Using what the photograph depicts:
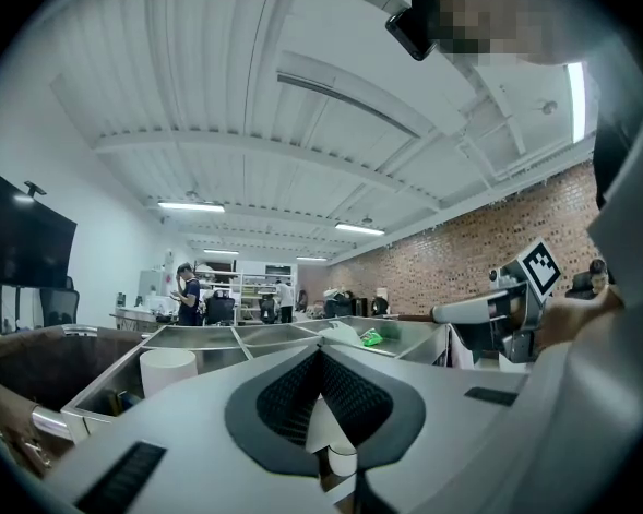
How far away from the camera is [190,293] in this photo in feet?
5.757

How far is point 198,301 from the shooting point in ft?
6.087

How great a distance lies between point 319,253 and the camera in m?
5.521

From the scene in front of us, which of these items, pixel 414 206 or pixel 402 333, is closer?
pixel 402 333

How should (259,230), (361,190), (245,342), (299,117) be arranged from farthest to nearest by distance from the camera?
(259,230) → (361,190) → (299,117) → (245,342)

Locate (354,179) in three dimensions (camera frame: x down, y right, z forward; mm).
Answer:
(-1214, 508, 2426)

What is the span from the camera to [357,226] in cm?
380.7

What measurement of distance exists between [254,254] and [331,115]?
176.24 inches

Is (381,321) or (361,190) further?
(361,190)

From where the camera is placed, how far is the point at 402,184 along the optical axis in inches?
108.68

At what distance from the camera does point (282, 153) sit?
1836mm

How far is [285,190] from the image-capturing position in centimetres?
287.7

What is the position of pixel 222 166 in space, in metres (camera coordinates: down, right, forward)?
(-1.362, -1.473, 2.084)

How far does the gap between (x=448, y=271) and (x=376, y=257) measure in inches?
91.36

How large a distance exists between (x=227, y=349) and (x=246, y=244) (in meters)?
5.282

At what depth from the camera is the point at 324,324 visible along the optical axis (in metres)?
0.674

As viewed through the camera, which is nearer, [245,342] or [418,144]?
[245,342]

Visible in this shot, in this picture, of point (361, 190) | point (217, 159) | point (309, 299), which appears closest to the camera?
point (217, 159)

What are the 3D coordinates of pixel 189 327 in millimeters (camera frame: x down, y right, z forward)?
(218, -412, 408)

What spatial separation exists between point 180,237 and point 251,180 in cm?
329.2

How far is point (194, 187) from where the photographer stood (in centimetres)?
243.5

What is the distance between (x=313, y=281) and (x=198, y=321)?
4210mm

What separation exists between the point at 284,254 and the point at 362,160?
3.852 meters
